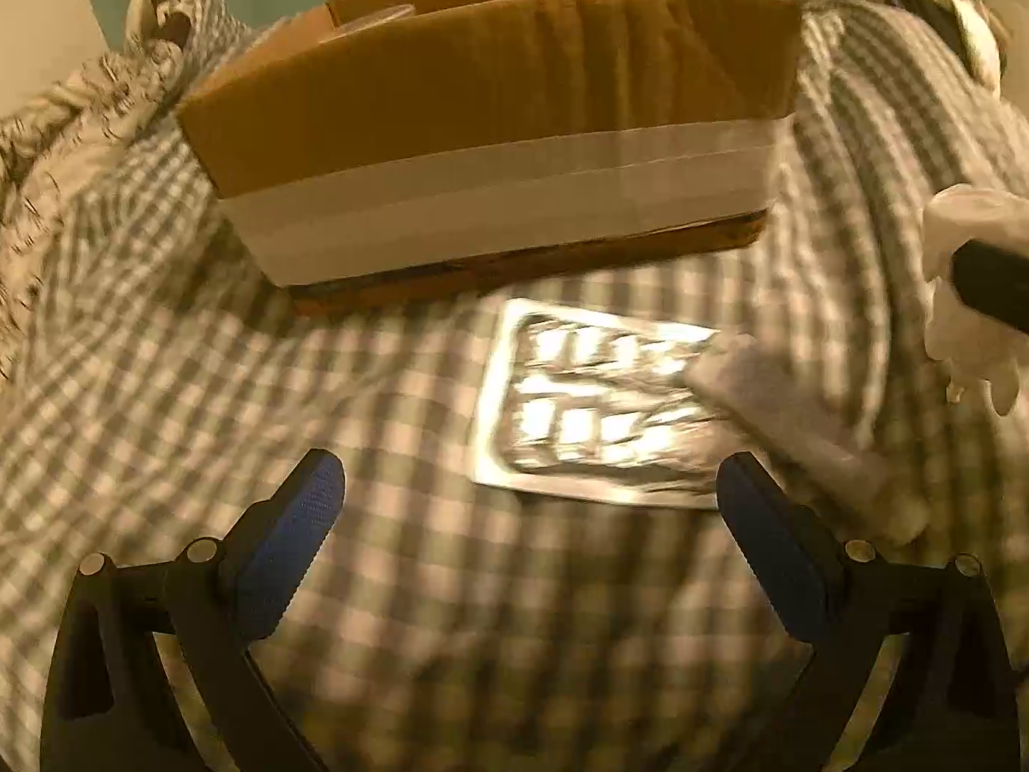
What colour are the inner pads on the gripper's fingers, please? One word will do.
Blue
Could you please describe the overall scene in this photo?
A gripper with two fingers is reaching over a rumpled checked cloth. A silver blister pack lies near the middle with a pale, elongated object beside it, and a cardboard box sits behind them. Another pale object with a dark part is partly visible at the right edge.
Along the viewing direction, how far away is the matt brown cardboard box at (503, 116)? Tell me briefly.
Depth: 124mm.
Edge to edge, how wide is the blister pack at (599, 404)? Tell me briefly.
Around 86mm, I'd say.
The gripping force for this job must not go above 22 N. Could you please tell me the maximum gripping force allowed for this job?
The maximum gripping force allowed is 22 N.
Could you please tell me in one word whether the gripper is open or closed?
Open
